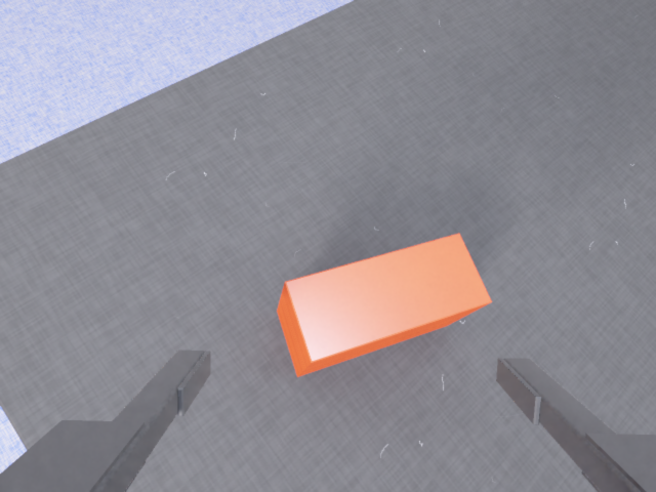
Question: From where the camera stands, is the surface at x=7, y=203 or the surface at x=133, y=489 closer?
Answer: surface at x=133, y=489

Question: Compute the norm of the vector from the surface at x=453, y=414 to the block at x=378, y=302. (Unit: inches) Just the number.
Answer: 3.6

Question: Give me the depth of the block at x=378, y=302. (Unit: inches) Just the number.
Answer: 8.3

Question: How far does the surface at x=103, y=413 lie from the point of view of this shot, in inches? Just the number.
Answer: 8.8

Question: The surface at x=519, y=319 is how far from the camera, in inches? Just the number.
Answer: 11.1

